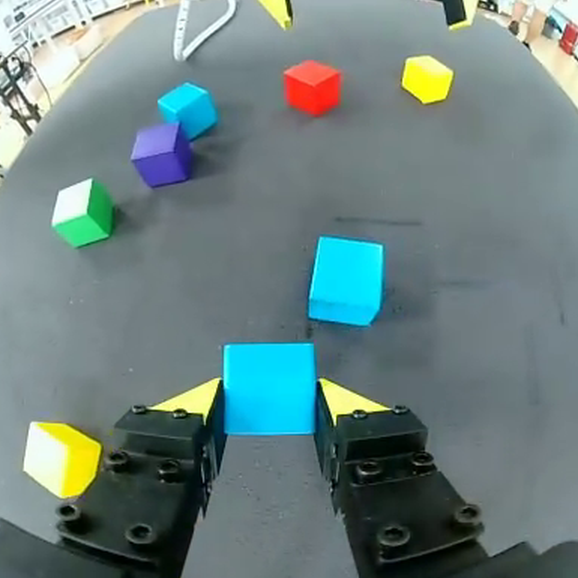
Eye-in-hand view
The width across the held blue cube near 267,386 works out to 3cm.
